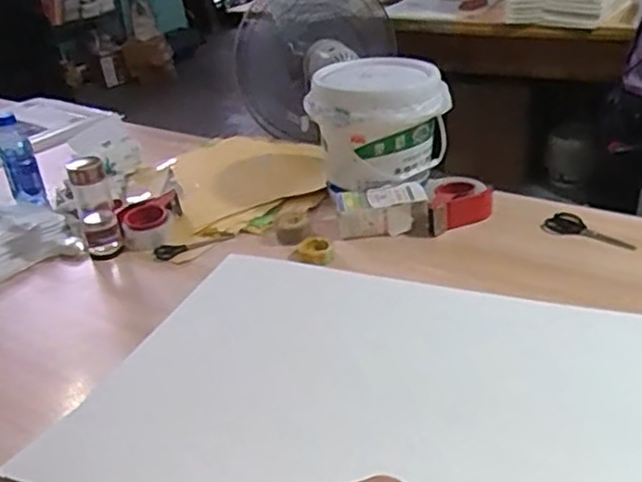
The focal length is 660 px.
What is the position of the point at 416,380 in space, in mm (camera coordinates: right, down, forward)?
(99, 145, 686)

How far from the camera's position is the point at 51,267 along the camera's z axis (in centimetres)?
124.2

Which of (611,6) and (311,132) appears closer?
(311,132)

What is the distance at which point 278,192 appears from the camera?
1.40m

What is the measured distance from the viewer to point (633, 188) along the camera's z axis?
211.1 centimetres

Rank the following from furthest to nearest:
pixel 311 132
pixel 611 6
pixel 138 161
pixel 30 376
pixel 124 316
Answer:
pixel 611 6 > pixel 311 132 > pixel 138 161 > pixel 124 316 > pixel 30 376

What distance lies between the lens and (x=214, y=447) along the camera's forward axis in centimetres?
66.9

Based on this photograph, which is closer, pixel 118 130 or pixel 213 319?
pixel 213 319

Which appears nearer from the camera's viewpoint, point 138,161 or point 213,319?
point 213,319

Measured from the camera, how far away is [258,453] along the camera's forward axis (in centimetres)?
67.8

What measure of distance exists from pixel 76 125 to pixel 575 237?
1409 mm

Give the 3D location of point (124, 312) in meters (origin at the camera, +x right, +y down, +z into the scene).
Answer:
(-0.340, 0.124, 1.136)

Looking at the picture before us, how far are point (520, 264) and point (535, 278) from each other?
4.5 cm

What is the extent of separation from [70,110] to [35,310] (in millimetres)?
1081

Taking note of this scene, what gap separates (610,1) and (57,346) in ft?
7.65

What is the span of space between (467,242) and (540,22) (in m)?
1.70

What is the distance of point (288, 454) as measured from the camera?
68.4cm

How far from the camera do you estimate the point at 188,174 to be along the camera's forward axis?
1553mm

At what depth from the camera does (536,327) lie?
0.66 metres

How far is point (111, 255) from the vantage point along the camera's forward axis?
1273 millimetres

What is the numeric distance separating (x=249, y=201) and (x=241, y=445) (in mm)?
774

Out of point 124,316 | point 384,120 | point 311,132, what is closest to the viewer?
point 124,316

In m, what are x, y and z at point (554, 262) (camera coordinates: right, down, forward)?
(0.412, 0.038, 1.169)
